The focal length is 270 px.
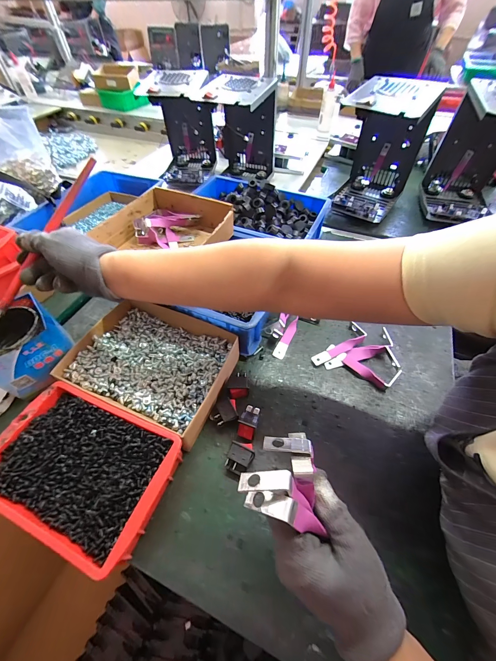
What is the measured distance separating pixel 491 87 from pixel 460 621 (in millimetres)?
894

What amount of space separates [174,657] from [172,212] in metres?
0.79

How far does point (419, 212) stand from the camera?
69.9cm

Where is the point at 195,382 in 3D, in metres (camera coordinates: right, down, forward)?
(-0.076, 0.075, 0.388)

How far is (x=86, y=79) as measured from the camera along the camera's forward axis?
143.4 centimetres

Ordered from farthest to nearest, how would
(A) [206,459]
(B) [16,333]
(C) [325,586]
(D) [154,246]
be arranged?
(D) [154,246]
(B) [16,333]
(A) [206,459]
(C) [325,586]

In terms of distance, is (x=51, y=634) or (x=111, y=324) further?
(x=51, y=634)

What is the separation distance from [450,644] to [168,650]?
18.45 inches

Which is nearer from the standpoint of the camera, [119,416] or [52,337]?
[119,416]

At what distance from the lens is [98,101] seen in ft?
4.54

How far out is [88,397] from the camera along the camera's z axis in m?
0.34

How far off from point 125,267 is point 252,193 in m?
0.41

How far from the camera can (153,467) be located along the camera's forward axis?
29.8 centimetres

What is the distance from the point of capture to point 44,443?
31.0 cm

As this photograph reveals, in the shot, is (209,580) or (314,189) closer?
(209,580)

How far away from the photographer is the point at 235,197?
567 millimetres

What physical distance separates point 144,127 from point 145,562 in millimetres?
1581

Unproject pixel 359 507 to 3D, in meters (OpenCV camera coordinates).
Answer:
(0.129, 0.203, 0.309)

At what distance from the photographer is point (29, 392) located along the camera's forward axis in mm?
384

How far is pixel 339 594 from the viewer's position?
183mm

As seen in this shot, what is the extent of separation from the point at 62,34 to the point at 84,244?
2.26m

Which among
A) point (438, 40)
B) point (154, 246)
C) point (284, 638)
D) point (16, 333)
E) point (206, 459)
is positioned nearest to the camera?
point (284, 638)

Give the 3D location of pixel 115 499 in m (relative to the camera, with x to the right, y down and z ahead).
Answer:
(-0.135, 0.172, 0.274)
